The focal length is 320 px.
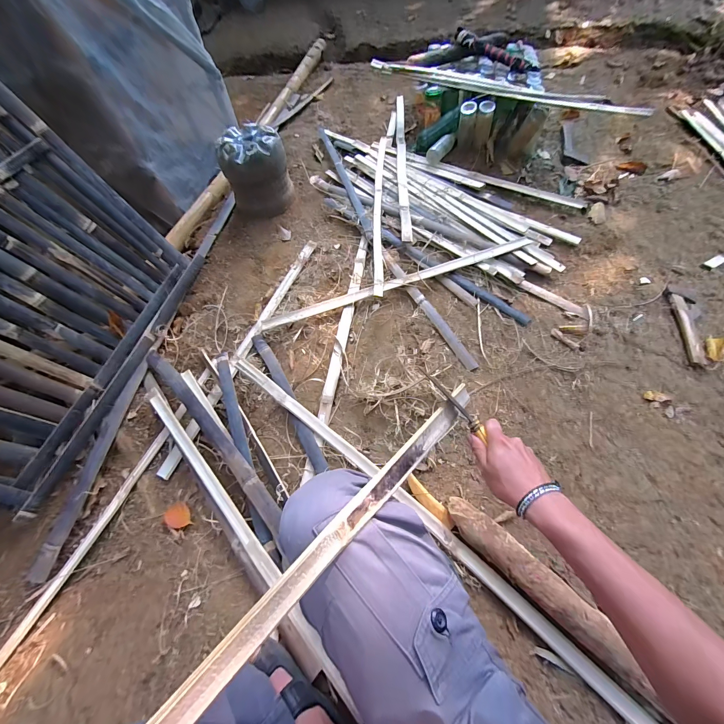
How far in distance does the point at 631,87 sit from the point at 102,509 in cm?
288.9

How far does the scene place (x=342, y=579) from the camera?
325 mm

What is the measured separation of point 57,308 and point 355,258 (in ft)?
2.924

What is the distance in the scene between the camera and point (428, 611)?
0.320 meters

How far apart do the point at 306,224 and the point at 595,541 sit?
4.131 ft

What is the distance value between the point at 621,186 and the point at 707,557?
4.123ft

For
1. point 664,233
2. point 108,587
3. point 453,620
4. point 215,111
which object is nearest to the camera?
point 453,620

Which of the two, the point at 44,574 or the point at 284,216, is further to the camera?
the point at 284,216

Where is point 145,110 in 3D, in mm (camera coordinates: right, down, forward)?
(-823, -956, 1201)

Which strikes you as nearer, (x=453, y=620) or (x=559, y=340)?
(x=453, y=620)

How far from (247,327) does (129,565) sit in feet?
2.225

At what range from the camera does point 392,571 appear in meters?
0.331

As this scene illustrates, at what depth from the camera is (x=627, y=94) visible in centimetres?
159.7

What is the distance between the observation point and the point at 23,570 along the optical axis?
2.557 feet

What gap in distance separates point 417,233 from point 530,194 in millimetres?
493

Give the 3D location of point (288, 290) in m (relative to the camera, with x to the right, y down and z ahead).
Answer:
(-0.254, -0.245, 1.087)

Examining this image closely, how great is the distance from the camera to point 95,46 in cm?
99.1

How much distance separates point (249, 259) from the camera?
3.944 feet

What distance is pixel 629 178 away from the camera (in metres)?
1.232

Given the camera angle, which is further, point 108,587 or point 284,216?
point 284,216

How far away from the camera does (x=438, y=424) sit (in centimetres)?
45.4

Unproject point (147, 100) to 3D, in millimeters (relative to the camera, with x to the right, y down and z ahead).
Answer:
(-821, -1000, 1209)

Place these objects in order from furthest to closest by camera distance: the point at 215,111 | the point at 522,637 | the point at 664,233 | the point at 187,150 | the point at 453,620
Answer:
1. the point at 215,111
2. the point at 187,150
3. the point at 664,233
4. the point at 522,637
5. the point at 453,620
